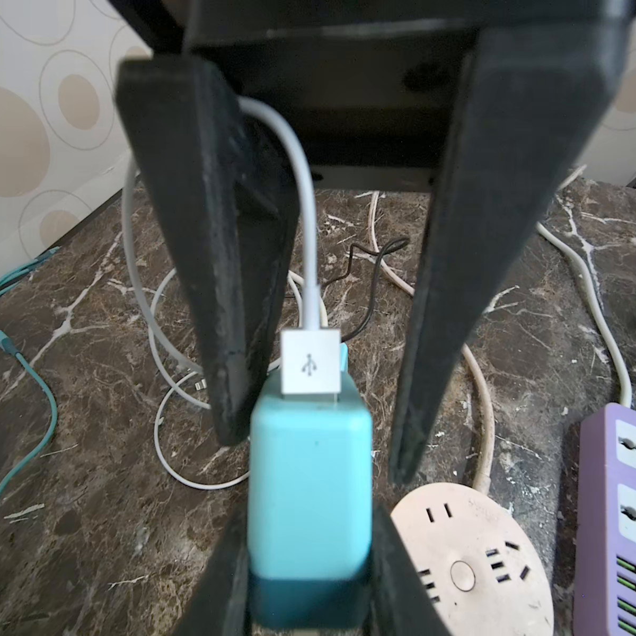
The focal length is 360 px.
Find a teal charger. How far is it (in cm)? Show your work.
Location: (309, 465)
Opposite edges: (249, 485), (371, 487)
Span in the image = sqrt((371 - 249)^2 + (487 - 485)^2) = 122 px
True span: about 2.5 cm
Depth = focal length * true span / span in the image = 360 * 2.5 / 122 = 7.4 cm
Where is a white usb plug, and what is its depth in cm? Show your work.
Location: (309, 350)
Opposite edges: (281, 361), (340, 361)
Span in the image = 340 - 281 = 59 px
True span: about 1.3 cm
Depth = focal length * true span / span in the image = 360 * 1.3 / 59 = 7.9 cm
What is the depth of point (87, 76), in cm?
45.3
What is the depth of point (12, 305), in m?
0.37
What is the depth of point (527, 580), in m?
0.21
